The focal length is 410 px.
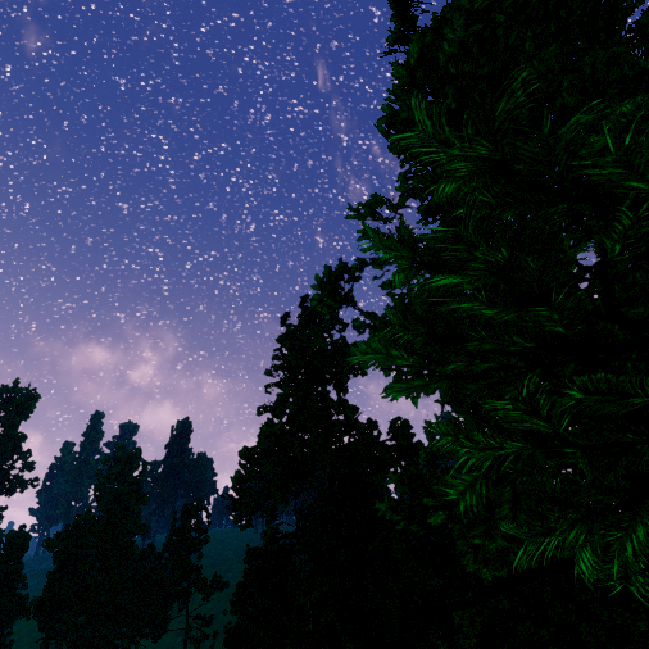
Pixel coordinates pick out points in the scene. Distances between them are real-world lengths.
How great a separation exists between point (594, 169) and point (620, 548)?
158 centimetres

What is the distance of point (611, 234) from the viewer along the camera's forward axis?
172 centimetres

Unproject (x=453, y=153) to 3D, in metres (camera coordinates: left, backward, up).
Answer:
(-0.56, -1.76, 0.73)

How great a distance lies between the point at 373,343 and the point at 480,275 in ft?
2.70

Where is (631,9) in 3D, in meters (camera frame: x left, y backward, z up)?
(-8.89, -11.52, 9.06)

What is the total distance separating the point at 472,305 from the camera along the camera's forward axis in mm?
2027

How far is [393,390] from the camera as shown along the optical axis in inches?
115

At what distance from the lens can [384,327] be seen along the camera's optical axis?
7148 millimetres

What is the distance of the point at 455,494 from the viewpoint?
2.73 m

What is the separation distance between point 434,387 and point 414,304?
1.97ft

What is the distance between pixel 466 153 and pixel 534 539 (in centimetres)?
168

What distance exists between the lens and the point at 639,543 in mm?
1616

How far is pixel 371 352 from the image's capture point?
8.30ft

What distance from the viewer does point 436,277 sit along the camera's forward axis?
6.26 feet

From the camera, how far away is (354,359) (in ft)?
8.32

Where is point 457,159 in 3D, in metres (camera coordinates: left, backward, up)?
(-0.58, -1.77, 0.71)
